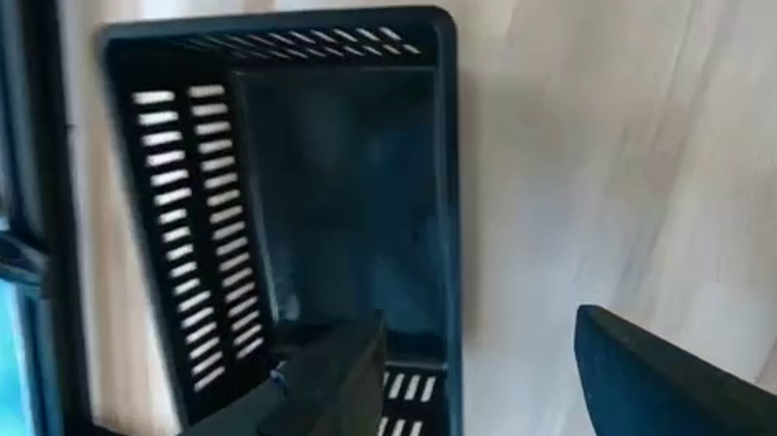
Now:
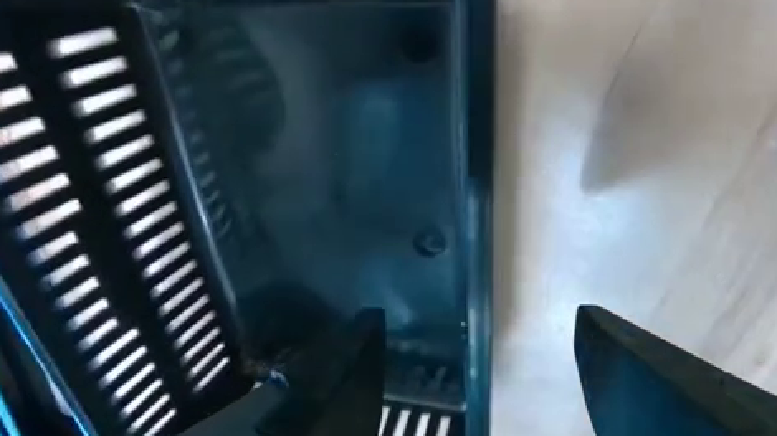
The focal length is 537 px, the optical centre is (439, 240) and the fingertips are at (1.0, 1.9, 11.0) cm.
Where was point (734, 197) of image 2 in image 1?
[611, 188]
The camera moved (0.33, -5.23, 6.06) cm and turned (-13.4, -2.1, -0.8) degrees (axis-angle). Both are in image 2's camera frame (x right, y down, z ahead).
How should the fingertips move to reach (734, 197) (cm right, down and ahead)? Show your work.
Same point in image 1: (611, 188)
Lens distortion: small
With the camera's turn undone = (611, 188) rotated by (13.4, 2.1, 0.8) degrees = (644, 57)
Shift in y = 57 − 197 = -140 px
Pixels from centre = 57 − 240 = -183 px
Depth = (focal length × move down − pixels from centre × move ahead) ÷ shift = (537 × (-5.23) − (-183) × 6.06) ÷ (-140) = (-2808.51 − (-1108.98)) ÷ (-140) = -1699.53 ÷ (-140) = 12.1 cm
Right of the camera = (x − centre x) × depth ÷ focal length = (734 − 439) × 12.1 ÷ 537 = 6.6 cm
Down from the camera = (y − centre y) × depth ÷ focal length = (197 − 240) × 12.1 ÷ 537 = -1.0 cm
From the fingertips = (right, down, depth) − fingertips = (6.6, -1.0, 12.1) − (1.0, 1.9, 11.0) = (5.6, -2.9, 1.1) cm
Between the fingers? no
